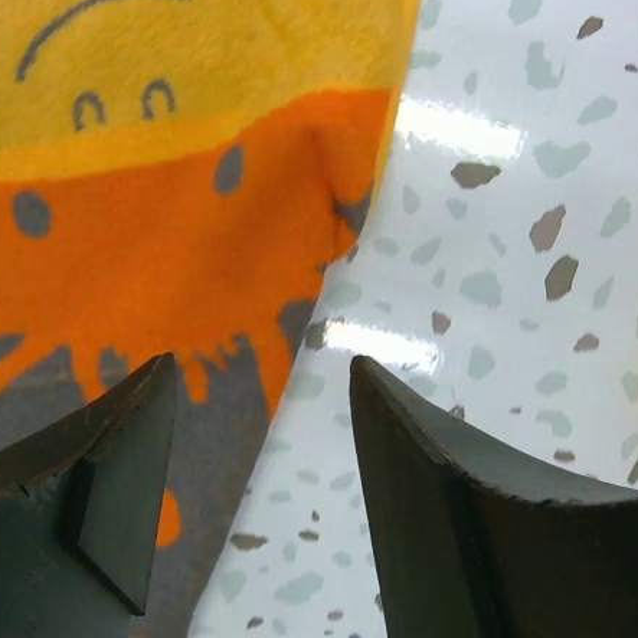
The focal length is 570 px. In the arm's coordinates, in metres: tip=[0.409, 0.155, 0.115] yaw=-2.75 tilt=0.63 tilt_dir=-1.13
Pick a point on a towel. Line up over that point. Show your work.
Towel: pixel (113, 151)
Where the gripper would land: (270, 295)
Offset right in the image ≈ -0.065 m
Offset up in the image ≈ 0.056 m
Image right, in the arm's axes = (cos(yaw), sin(yaw)) = (cos(-2.75), sin(-2.75)) = (-0.924, -0.382)
Image up, in the arm's axes = (-sin(yaw), cos(yaw)) = (0.382, -0.924)
Move = offset right * image right + offset up * image up = -0.065 * (-0.924, -0.382) + 0.056 * (0.382, -0.924) = (0.081, -0.027) m
Target = tip + move = (0.409, 0.155) + (0.081, -0.027) = (0.490, 0.128) m
Length of the move = sqrt(0.081^2 + (-0.027)^2) = 0.085 m
Lined up before the move (within 0.02 m)? 0.085 >= 0.02, so no
